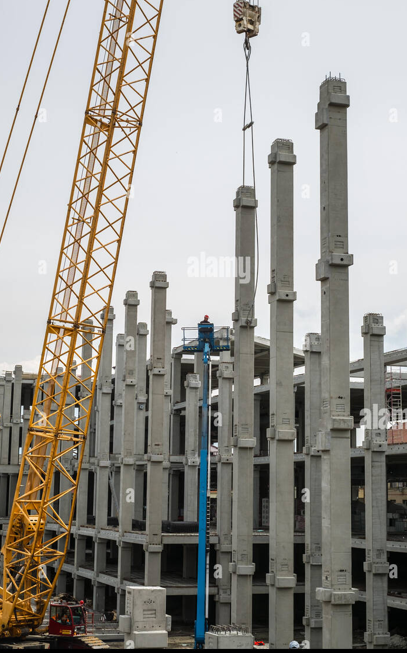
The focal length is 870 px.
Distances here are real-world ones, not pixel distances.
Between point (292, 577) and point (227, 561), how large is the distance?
1248 cm

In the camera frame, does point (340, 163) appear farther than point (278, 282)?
No

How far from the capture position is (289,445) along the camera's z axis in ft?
104

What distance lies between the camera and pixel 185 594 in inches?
1767

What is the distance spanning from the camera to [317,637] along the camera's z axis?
34544 millimetres

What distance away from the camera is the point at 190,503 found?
176 feet

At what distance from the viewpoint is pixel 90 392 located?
3769 cm

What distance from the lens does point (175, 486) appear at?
64.6m

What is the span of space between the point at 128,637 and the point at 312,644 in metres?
11.0

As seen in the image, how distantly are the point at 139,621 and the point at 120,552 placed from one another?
2282 cm

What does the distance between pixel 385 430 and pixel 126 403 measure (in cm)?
1652

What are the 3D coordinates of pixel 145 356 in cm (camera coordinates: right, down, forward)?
(-380, 198, 5709)

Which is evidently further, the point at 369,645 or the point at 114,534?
the point at 114,534

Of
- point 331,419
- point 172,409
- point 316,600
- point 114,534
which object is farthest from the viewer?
point 172,409

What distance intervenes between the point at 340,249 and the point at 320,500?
61.3 feet

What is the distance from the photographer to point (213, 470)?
227ft

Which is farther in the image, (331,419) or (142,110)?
(142,110)

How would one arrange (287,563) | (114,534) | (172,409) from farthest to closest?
1. (172,409)
2. (114,534)
3. (287,563)

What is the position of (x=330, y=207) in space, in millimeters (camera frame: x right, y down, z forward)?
(3748, -3513, 25641)

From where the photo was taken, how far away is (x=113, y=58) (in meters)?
34.5

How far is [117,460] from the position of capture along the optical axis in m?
57.4

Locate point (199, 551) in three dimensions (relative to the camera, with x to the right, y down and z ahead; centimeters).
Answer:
(-19, 987, 3864)

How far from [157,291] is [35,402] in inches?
471
